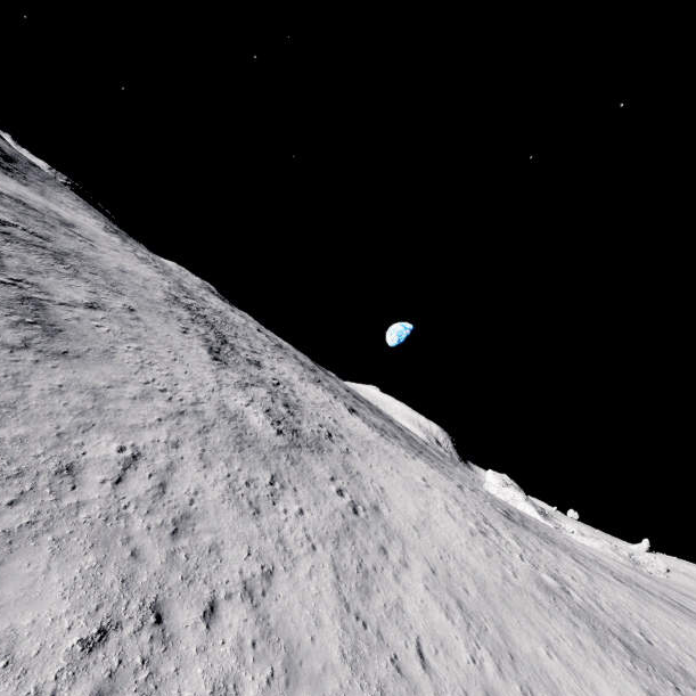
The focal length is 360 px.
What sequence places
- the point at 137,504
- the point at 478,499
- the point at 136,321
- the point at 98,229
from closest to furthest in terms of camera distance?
the point at 137,504
the point at 136,321
the point at 478,499
the point at 98,229

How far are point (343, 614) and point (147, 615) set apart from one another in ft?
16.1

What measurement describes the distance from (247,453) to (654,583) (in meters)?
43.5

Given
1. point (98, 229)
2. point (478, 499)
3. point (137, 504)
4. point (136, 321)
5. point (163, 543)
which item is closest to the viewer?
point (163, 543)

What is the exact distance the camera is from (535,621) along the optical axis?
1450cm

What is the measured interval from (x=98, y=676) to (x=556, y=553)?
2927 centimetres

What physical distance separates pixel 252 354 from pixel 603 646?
101 feet

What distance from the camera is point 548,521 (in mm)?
59857

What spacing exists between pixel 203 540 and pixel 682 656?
23961mm

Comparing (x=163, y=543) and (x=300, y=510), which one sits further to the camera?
(x=300, y=510)

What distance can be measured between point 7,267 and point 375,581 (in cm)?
2105

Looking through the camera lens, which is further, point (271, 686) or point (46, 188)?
point (46, 188)

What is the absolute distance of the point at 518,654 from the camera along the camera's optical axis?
469 inches

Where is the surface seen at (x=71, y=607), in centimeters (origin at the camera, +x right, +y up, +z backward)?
(-470, -442, -621)

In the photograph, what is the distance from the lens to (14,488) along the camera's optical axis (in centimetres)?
756

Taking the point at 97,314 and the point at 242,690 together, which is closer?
the point at 242,690

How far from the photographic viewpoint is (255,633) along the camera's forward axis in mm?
7653

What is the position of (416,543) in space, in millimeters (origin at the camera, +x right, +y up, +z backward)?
(2904, -8340, -15535)

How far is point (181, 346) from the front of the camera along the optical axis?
895 inches

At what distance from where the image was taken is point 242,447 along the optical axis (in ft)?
48.9

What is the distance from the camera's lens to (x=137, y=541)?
807 centimetres

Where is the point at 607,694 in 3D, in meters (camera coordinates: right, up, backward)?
(8.62, -11.51, -12.19)

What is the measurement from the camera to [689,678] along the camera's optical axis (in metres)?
15.9
